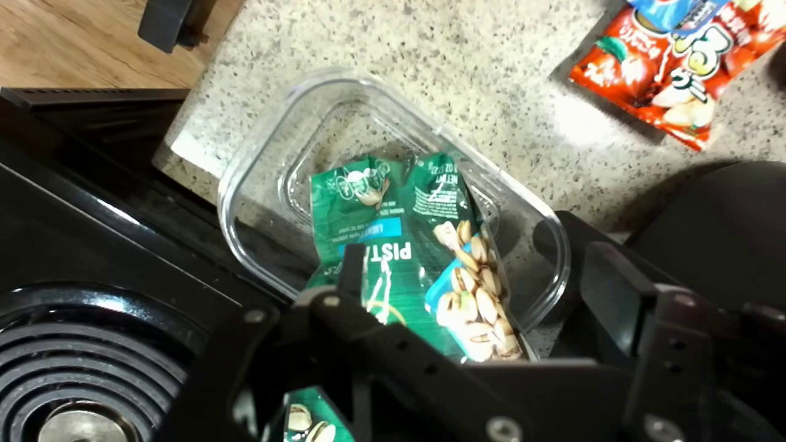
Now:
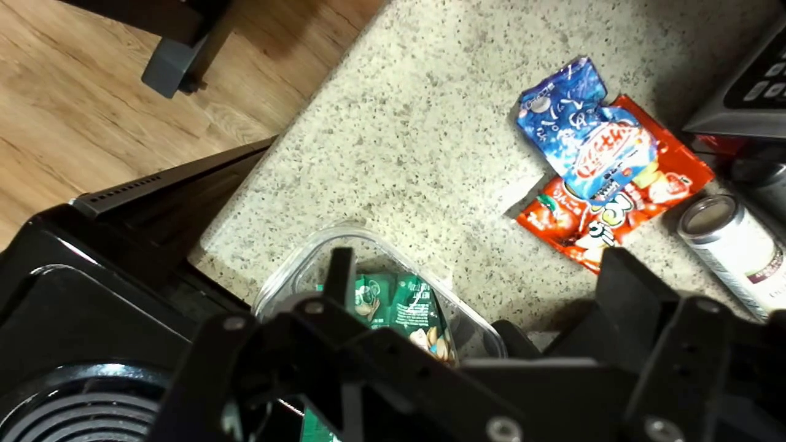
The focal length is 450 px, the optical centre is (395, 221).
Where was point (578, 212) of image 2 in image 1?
[656, 54]
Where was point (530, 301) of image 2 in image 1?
[590, 193]
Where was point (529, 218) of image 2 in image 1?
[587, 73]
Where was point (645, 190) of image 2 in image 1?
[751, 14]
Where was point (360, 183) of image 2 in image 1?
[358, 43]
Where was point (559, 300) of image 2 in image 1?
[629, 190]
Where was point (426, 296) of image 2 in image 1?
[453, 180]
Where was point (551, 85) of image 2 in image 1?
out of view
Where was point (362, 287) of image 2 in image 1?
[367, 169]
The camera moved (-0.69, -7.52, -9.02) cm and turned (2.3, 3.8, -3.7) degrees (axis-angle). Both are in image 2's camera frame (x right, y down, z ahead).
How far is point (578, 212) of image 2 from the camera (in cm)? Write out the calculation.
Match in image 1: (656, 54)
Lens distortion: small
With the camera's turn undone = (656, 54) rotated by (-2.3, -3.8, 3.7) degrees = (624, 95)
Shift in y = 95 - 212 = -117 px
Pixels from centre = 95 - 221 = -126 px
Depth = (focal length * move down - pixels from centre * move ahead) / shift = (450 * (-7.52) - (-126) * (-9.02)) / (-117) = (-3384 - 1136.52) / (-117) = -4520.52 / (-117) = 38.6 cm
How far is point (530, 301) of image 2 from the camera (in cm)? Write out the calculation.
Match in image 1: (590, 193)
Lens distortion: small
With the camera's turn undone = (590, 193) rotated by (-2.3, -3.8, 3.7) degrees = (556, 223)
Shift in y = 223 - 301 = -78 px
Pixels from centre = 223 - 221 = 2 px
Depth = (focal length * move down - pixels from centre * move ahead) / shift = (450 * (-7.52) - 2 * (-9.02)) / (-78) = (-3384 - (-18.04)) / (-78) = -3365.96 / (-78) = 43.2 cm
